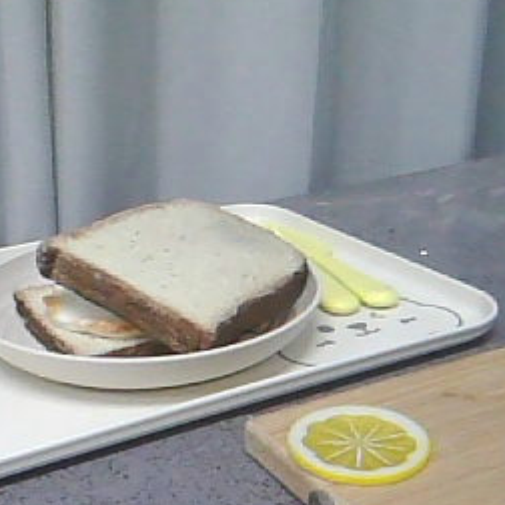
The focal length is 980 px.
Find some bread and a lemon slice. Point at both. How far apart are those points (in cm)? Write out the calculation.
Bread: at (193, 273), depth ≈ 51.3 cm
Lemon slice: at (343, 443), depth ≈ 41.0 cm
Offset in the image plane ≈ 10.3 cm
Depth offset = 51.3 − 41.0 = 10.3 cm
Distance = √(offset in the image plane² + depth offset²) = √(10.3² + 10.3²) = 14.6 cm
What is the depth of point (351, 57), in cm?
82.0
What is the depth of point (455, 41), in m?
0.843
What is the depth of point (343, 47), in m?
0.810
